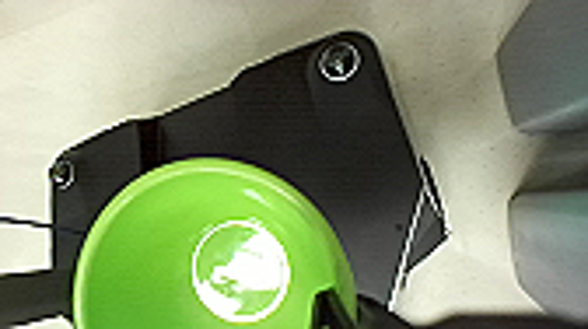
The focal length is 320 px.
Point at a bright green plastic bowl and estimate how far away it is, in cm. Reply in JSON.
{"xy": [211, 253], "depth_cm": 17.4}
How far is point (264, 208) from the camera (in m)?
0.17
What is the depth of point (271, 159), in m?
0.44
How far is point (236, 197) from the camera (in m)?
0.17
